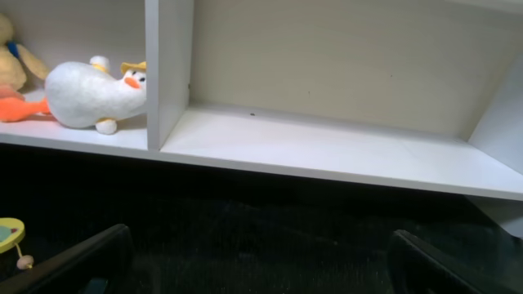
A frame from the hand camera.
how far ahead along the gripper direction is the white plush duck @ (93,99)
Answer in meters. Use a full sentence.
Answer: Measured along the approach axis, the fingertips are short of the white plush duck @ (93,99) by 0.231 meters.
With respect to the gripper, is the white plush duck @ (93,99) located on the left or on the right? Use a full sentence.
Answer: To bring the tool in line with the white plush duck @ (93,99), nudge it left.
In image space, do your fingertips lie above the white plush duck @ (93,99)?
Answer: No.
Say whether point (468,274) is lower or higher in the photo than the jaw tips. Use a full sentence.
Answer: Point (468,274) is lower in the photo.
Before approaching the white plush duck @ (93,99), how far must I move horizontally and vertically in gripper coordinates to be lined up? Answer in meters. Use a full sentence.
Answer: To line the gripper up with the white plush duck @ (93,99) in its own frame, it should move 0.203 meters left and 0.024 meters down.
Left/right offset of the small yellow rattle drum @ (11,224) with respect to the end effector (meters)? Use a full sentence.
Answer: Measured left/right from the fingertips, the small yellow rattle drum @ (11,224) sits 0.273 meters left.
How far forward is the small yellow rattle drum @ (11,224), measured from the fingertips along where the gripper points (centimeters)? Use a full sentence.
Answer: Looking down the gripper's axis, the fingertips are behind the small yellow rattle drum @ (11,224) by 13.7 centimeters.
